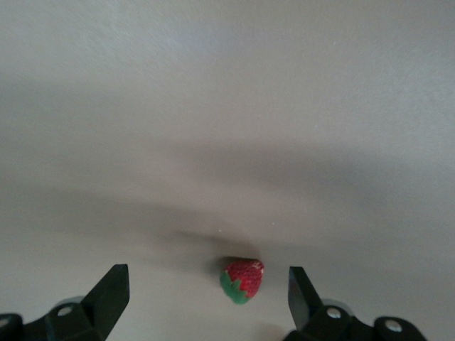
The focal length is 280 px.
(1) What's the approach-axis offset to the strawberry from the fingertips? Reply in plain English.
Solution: That'd be 0.041 meters.
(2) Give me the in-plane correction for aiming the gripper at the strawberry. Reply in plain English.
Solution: Go 0.020 meters to the right and 0.026 meters down.
